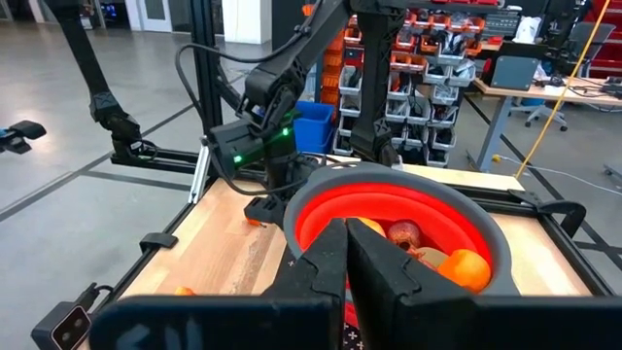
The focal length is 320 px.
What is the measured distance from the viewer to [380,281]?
0.219 ft

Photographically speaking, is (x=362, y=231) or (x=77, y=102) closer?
(x=362, y=231)

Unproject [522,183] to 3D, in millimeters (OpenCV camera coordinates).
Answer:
(1847, 55, 2746)

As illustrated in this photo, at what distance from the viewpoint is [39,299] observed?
1437mm

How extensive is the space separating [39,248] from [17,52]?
5448 mm

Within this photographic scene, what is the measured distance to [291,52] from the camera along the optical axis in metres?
0.452

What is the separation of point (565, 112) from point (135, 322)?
235.49 inches

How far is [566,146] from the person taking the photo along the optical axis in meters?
3.495

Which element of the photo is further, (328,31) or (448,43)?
(448,43)

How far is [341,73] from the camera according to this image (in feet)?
7.928

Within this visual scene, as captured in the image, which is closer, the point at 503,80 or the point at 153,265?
the point at 153,265

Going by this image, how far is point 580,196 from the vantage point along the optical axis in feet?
8.539

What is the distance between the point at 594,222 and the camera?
7.566ft

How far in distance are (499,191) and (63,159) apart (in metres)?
3.061

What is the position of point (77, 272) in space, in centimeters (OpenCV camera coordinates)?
(-119.3, 48.5, 157.9)

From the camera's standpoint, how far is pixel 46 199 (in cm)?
208.5

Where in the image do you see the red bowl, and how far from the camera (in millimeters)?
(321, 208), 351 millimeters

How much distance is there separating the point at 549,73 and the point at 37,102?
5.255 m
